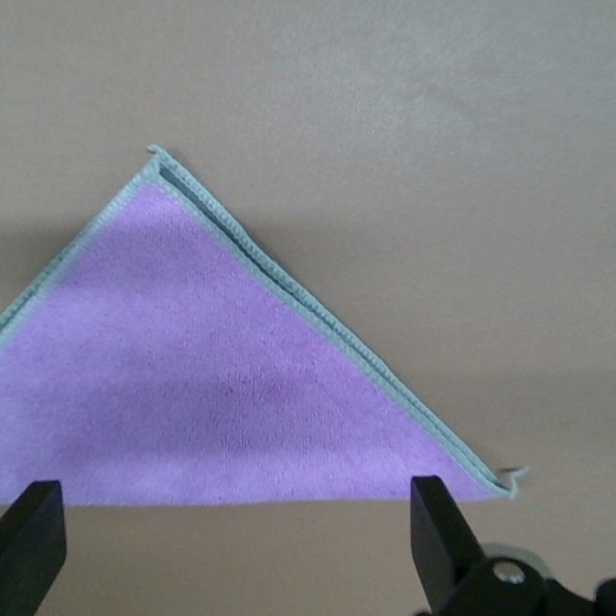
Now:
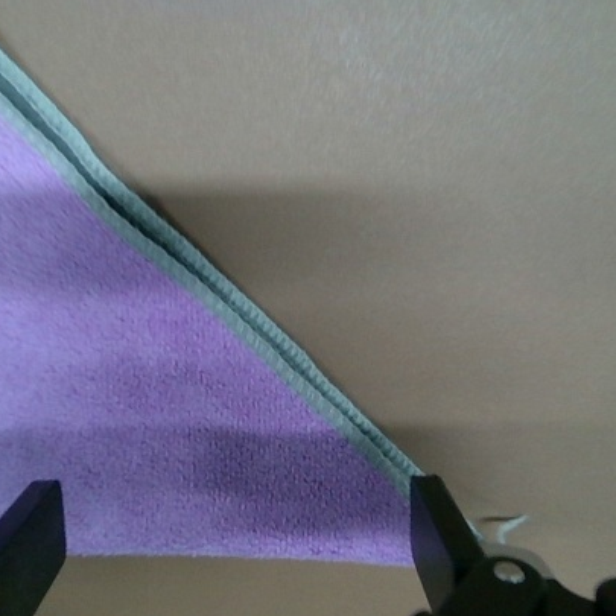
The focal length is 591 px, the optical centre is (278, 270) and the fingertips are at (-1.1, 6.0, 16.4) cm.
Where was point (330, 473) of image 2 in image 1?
[400, 440]
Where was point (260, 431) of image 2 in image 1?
[355, 413]
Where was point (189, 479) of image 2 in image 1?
[307, 448]
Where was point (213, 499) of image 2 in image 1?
[323, 461]
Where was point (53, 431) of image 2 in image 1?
[215, 418]
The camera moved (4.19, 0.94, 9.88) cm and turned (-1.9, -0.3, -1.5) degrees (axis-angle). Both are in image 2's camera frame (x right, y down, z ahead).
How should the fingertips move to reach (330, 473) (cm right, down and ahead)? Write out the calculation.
Match in image 1: (400, 440)
Lens distortion: small
Corrected for the turn = (400, 440) rotated by (1.9, 0.3, 1.5) degrees = (398, 422)
Shift in x = 398 - 330 = 68 px
Pixels from centre = 398 - 278 = 120 px
Depth = (focal length * move right - pixels from centre * move ahead) / shift = (591 * 4.19 - 120 * 9.88) / 68 = (2476.29 - 1185.6) / 68 = 1290.69 / 68 = 19.0 cm
Right of the camera = (x - centre x) * depth / focal length = (330 - 278) * 19.0 / 591 = 1.7 cm
Down from the camera = (y - centre y) * depth / focal length = (473 - 270) * 19.0 / 591 = 6.5 cm
Offset = (right, down, depth) - fingertips = (1.7, 6.5, 19.0) - (-1.1, 6.0, 16.4) = (2.8, 0.5, 2.6) cm
Would closing now pinch that exact spot? no
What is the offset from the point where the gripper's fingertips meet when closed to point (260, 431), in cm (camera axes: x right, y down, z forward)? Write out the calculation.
Match in image 1: (355, 413)
Lens distortion: small
Corrected for the turn = (355, 413) rotated by (1.9, 0.3, 1.5) degrees = (354, 394)
Shift in x = 354 - 260 = 94 px
Pixels from centre = 354 - 278 = 76 px
Depth = (focal length * move right - pixels from centre * move ahead) / shift = (591 * 4.19 - 76 * 9.88) / 94 = (2476.29 - 750.88) / 94 = 1725.41 / 94 = 18.4 cm
Right of the camera = (x - centre x) * depth / focal length = (260 - 278) * 18.4 / 591 = -0.6 cm
Down from the camera = (y - centre y) * depth / focal length = (431 - 270) * 18.4 / 591 = 5.0 cm
Offset = (right, down, depth) - fingertips = (-0.6, 5.0, 18.4) - (-1.1, 6.0, 16.4) = (0.5, -1.0, 2.0) cm
Would closing now pinch that exact spot? no
